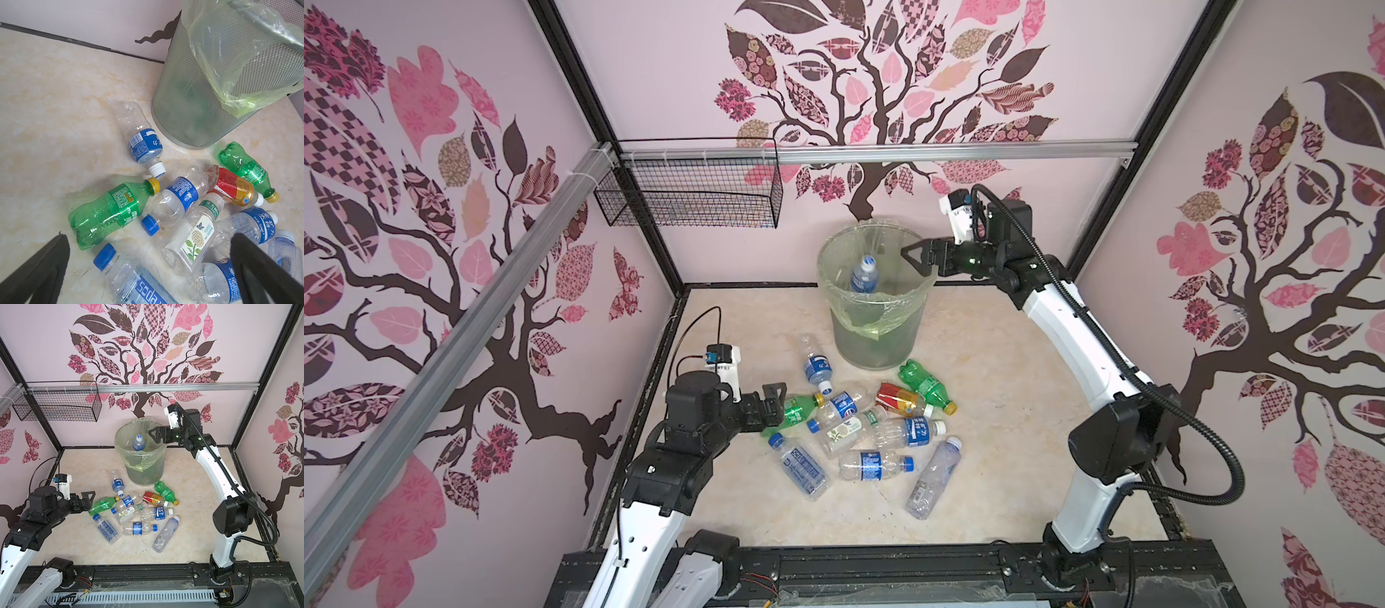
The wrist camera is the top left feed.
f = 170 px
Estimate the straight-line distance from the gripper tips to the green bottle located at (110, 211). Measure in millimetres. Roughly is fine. 187
